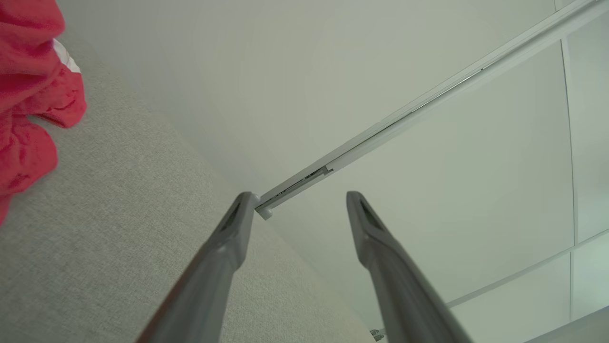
Input: Is it the spot at (432, 205) or the spot at (251, 92) that's farther from the camera?
Output: the spot at (432, 205)
Input: the depth at the spot at (264, 80)?
Output: 627mm
Input: How far does the spot at (284, 267) lie from the point of view of this shot?
Output: 415mm
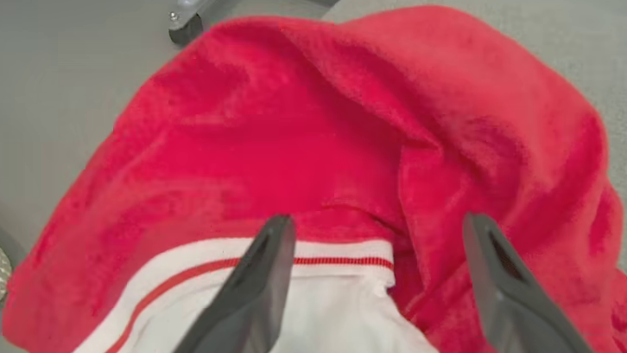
Input: Is it the crumpled red-and-white fabric garment located at (390, 116) or the smooth grey floor located at (9, 38) that's farther from the camera?
Output: the smooth grey floor
Input: the depth at the spot at (232, 107)?
Output: 163mm
Input: How far does the spot at (130, 209) lie from the point of view of this shot?
Output: 157mm
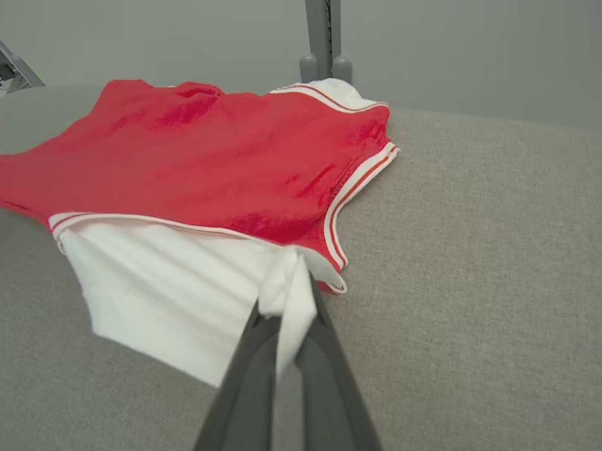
Input: Is it the spot at (232, 138) or the spot at (143, 370) that's farther from the camera?
Output: the spot at (232, 138)
Input: the depth at the spot at (590, 366)?
Output: 198mm
Input: How far does the spot at (567, 264) lie from the point of view of this shot?
Output: 238mm
